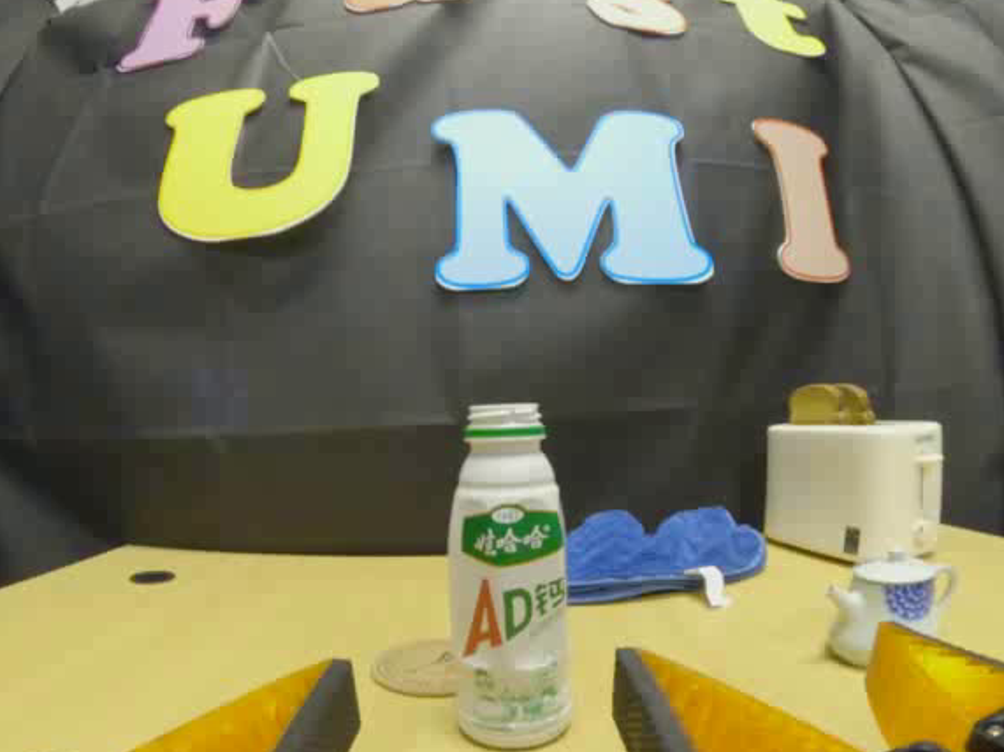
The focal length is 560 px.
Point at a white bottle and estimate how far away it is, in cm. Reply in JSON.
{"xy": [509, 522], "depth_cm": 24.5}
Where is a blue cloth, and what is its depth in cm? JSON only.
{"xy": [625, 563], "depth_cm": 48.7}
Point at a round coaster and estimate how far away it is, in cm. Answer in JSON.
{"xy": [414, 668], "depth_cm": 35.8}
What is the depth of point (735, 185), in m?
0.666
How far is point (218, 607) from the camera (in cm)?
48.4
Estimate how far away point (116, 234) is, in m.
0.659
